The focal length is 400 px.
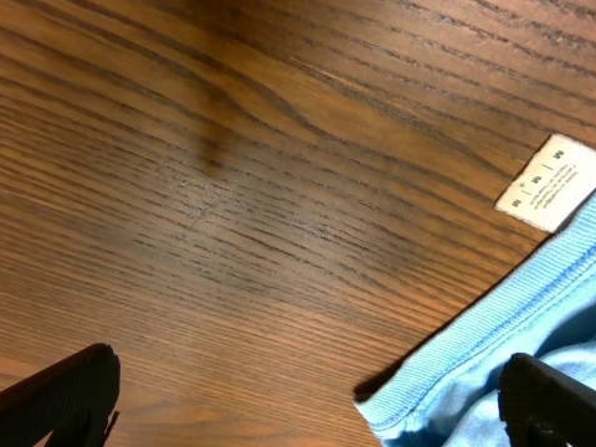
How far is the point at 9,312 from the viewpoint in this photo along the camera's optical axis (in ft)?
0.527

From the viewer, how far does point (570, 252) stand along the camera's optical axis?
12.8 centimetres

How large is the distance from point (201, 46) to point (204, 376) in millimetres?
136

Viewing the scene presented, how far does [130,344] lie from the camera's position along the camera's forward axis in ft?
0.550

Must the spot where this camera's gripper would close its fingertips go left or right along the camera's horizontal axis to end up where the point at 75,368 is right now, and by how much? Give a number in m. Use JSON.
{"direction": "left", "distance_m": 0.046}

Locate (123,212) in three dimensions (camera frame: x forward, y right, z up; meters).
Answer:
(0.131, -0.056, 0.003)

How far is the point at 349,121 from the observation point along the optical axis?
109 millimetres

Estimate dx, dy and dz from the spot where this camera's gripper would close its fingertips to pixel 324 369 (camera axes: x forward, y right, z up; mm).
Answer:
(75, 9, -28)

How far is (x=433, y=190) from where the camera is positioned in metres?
0.120

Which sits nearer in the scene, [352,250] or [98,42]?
[98,42]

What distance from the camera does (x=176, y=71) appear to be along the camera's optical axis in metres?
0.105

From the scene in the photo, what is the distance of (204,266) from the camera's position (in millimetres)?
141

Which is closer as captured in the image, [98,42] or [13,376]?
[98,42]

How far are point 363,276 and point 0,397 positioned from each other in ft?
0.336

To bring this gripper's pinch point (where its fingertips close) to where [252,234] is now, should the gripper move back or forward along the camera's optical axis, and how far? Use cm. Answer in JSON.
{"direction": "forward", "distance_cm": 3.8}

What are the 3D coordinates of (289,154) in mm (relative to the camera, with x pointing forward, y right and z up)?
(116, -2, 20)

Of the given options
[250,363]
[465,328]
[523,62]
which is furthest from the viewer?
[250,363]

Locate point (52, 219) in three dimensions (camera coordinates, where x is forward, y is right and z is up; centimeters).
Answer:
(13.4, -8.0, 0.1)

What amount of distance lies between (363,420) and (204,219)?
0.420 feet

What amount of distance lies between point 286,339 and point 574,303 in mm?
106

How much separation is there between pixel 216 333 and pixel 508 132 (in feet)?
0.409

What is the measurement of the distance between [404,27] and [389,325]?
10.4 centimetres

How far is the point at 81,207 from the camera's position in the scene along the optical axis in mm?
131

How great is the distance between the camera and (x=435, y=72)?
0.331 feet

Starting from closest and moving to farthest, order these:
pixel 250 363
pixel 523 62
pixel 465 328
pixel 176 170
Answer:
1. pixel 523 62
2. pixel 176 170
3. pixel 465 328
4. pixel 250 363

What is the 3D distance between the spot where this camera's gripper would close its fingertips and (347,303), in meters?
0.055
